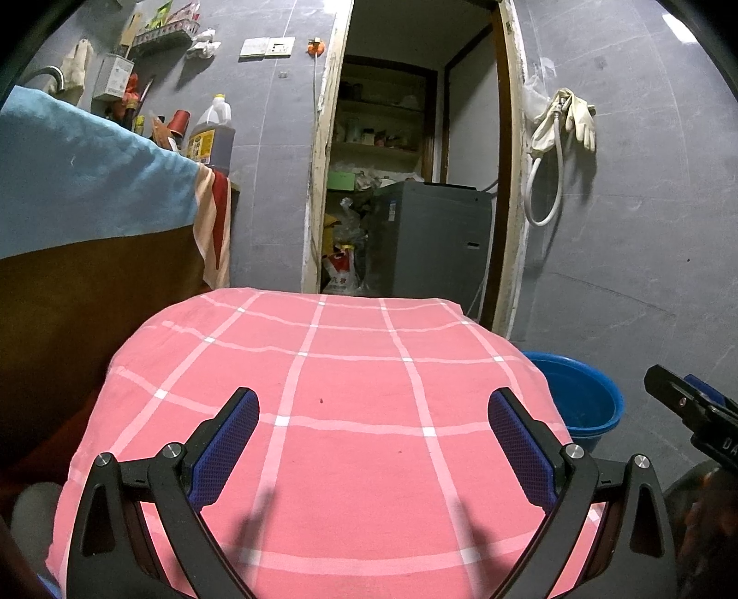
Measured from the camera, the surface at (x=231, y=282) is 776 mm away.
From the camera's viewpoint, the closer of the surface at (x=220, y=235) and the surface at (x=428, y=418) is the surface at (x=428, y=418).
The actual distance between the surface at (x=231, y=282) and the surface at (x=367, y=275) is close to 979 mm.
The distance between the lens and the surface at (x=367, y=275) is 1662 mm.
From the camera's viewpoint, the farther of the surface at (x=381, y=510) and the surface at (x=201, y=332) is the surface at (x=201, y=332).
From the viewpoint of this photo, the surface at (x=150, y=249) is 296 mm away.
